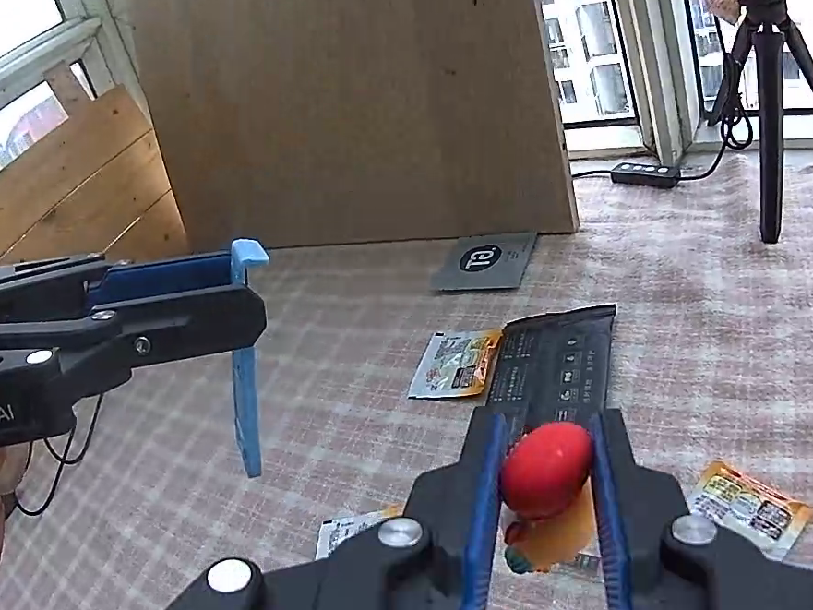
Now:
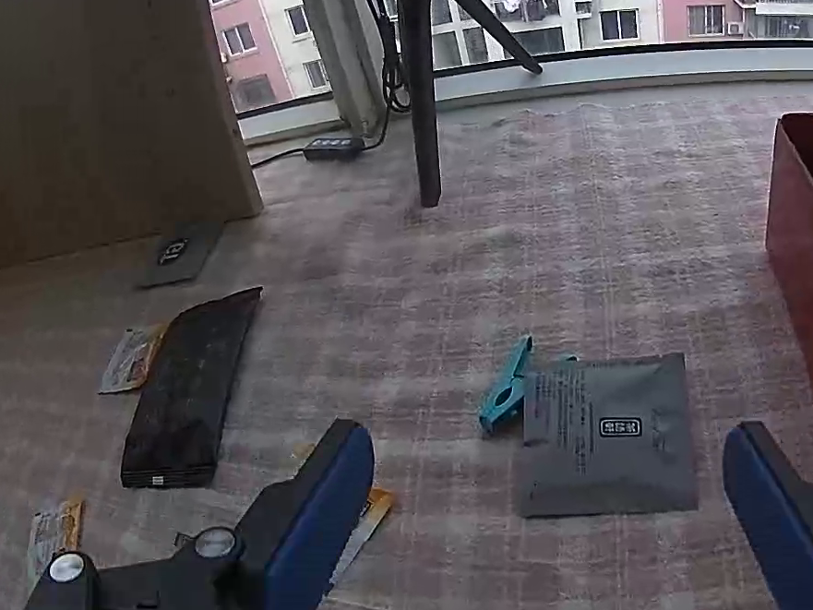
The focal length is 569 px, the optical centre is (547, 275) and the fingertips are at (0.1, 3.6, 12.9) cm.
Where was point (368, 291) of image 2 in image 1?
[737, 318]
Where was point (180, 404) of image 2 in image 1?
[546, 415]
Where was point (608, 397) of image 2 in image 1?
out of view
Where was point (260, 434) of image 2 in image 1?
[648, 450]
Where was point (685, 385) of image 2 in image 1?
out of view
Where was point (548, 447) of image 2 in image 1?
out of view
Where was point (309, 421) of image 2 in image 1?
[706, 439]
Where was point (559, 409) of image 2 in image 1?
out of view
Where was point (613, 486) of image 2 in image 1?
out of view
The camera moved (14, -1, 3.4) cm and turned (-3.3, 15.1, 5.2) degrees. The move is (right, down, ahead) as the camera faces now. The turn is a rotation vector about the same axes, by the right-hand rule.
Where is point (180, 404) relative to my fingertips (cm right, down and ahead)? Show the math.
Match in image 1: (546, 415)
Lens distortion: too large to triangulate
Depth ≈ 27.8 cm
Right of the camera ≈ -21.6 cm
Down from the camera ≈ 7.6 cm
Offset = (right, down, depth) - fingertips = (-21.6, 7.6, 27.8) - (0.1, 3.6, 12.9) = (-21.7, 4.0, 14.9) cm
Between the fingers? no
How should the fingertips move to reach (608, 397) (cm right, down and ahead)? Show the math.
Match in image 1: out of view, so can't triangulate
Depth ≈ 25.0 cm
Right of the camera ≈ 2.8 cm
Down from the camera ≈ 5.5 cm
Offset = (right, down, depth) - fingertips = (2.8, 5.5, 25.0) - (0.1, 3.6, 12.9) = (2.7, 1.9, 12.1) cm
Between the fingers? no
